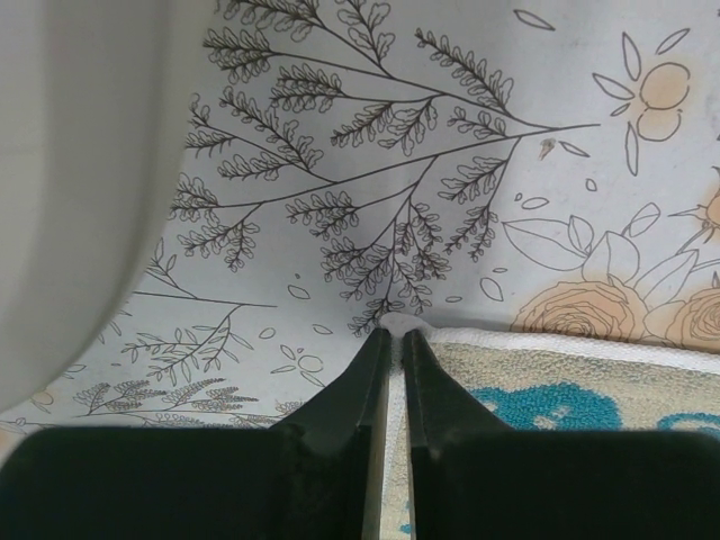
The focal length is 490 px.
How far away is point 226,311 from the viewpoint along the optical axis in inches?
6.10

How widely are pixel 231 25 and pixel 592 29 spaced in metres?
0.077

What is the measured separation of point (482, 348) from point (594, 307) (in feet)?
0.116

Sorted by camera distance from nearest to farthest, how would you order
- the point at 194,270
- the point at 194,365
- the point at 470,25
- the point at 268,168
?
the point at 470,25
the point at 268,168
the point at 194,270
the point at 194,365

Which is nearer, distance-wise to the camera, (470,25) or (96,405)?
(470,25)

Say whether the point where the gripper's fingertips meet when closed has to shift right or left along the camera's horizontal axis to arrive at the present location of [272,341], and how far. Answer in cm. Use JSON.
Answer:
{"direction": "left", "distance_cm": 3.9}

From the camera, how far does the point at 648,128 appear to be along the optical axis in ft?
0.349

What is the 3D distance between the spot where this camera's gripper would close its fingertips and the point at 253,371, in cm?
5.3

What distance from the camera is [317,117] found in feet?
0.383

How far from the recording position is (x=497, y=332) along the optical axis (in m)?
0.145

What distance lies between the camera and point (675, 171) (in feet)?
0.364

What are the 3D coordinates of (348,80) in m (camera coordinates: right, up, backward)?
(-0.002, 0.043, -0.111)

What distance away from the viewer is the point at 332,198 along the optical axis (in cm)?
12.8

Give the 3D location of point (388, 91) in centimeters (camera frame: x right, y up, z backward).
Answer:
(0.7, 4.1, -11.1)

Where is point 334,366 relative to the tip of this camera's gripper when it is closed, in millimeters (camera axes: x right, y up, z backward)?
(-20, -11, -14)

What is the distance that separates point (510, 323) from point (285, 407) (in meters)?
0.087

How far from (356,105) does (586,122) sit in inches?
2.12

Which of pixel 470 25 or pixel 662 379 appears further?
pixel 662 379

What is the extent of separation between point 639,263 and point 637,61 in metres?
0.054

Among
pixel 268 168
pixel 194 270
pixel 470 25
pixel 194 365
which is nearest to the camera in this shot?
pixel 470 25

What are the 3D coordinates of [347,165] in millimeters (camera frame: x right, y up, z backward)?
(-3, 26, -123)

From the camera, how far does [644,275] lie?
128 mm

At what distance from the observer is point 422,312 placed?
0.476ft

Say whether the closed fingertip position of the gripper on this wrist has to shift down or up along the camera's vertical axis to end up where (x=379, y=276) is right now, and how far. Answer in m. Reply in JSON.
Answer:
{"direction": "up", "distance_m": 0.019}

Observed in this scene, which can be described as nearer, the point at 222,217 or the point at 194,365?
the point at 222,217

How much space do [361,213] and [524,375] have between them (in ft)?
0.246

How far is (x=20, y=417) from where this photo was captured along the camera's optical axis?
0.657 feet
